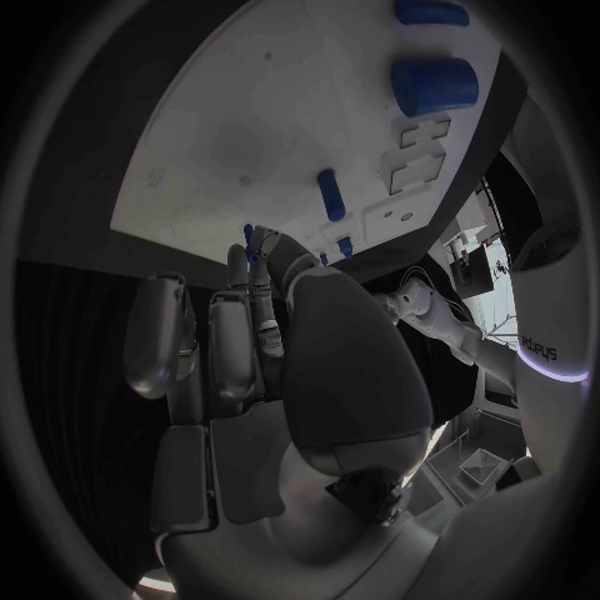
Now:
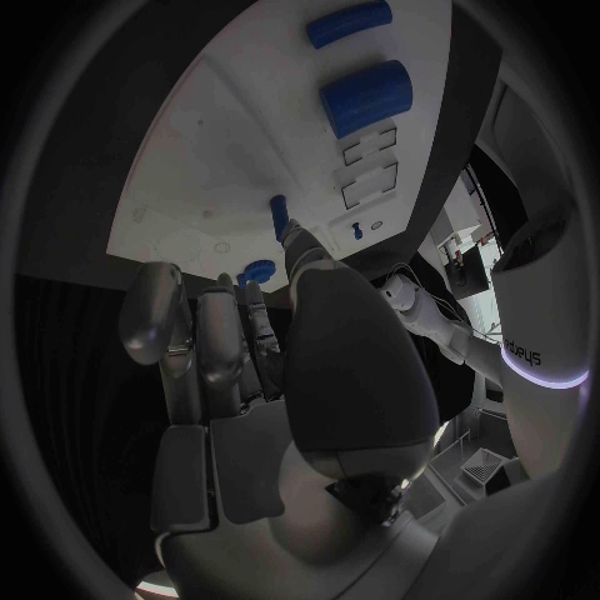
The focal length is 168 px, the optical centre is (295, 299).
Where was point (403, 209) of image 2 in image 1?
[431, 203]
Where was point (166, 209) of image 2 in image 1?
[196, 167]
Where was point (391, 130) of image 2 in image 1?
[446, 122]
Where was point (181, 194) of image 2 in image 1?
[220, 148]
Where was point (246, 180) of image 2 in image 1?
[301, 144]
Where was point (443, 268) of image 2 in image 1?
[449, 266]
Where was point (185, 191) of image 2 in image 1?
[225, 145]
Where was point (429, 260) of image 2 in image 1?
[436, 258]
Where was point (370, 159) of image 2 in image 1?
[422, 146]
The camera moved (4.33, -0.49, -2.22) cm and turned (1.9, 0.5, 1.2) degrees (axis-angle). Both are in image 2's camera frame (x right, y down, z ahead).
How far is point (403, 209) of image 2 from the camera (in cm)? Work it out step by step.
Match in image 1: (431, 203)
Lens distortion: too large to triangulate
Depth by eye ≈ 25.2 cm
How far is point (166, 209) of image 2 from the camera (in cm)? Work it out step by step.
Match in image 1: (196, 167)
Lens distortion: too large to triangulate
Depth by eye ≈ 11.6 cm
